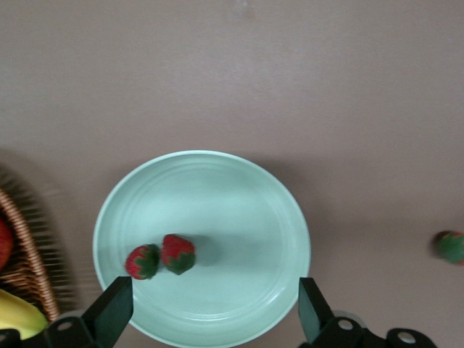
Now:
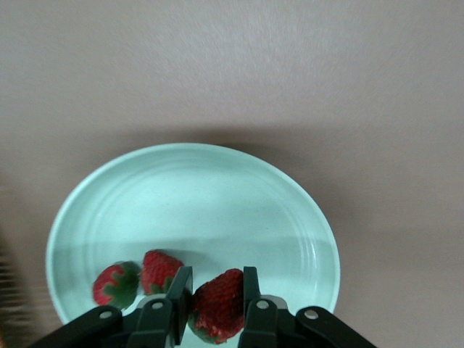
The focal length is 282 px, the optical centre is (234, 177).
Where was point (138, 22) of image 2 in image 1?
[159, 69]
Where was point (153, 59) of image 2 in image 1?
[169, 94]
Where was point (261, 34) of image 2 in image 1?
[244, 74]
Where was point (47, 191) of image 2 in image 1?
[91, 191]
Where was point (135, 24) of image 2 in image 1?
[157, 71]
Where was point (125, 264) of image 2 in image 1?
[149, 246]
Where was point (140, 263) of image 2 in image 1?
[160, 244]
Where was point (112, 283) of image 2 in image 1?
[140, 257]
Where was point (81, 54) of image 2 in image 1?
[119, 92]
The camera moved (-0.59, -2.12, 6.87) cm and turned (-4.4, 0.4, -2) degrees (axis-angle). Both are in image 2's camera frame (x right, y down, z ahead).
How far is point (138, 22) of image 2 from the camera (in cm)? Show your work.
In image 1: (159, 69)
Lens distortion: small
With the camera's turn undone = (159, 69) rotated by (4.4, -0.4, 2) degrees = (159, 40)
Shift in x = 159 - 138 = 21 px
Pixels from centre = 159 - 234 = -75 px
Depth = (focal length × move right - pixels from centre × move ahead) / shift = (282 × (-0.59) - (-75) × 6.87) / 21 = (-166.38 - (-515.25)) / 21 = 348.87 / 21 = 16.6 cm
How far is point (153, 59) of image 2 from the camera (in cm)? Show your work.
In image 1: (169, 94)
Lens distortion: small
With the camera's turn undone = (169, 94) rotated by (4.4, -0.4, 2) degrees = (169, 67)
Shift in x = 169 - 153 = 16 px
Pixels from centre = 169 - 234 = -65 px
Depth = (focal length × move right - pixels from centre × move ahead) / shift = (282 × (-0.59) - (-65) × 6.87) / 16 = (-166.38 - (-446.55)) / 16 = 280.17 / 16 = 17.5 cm
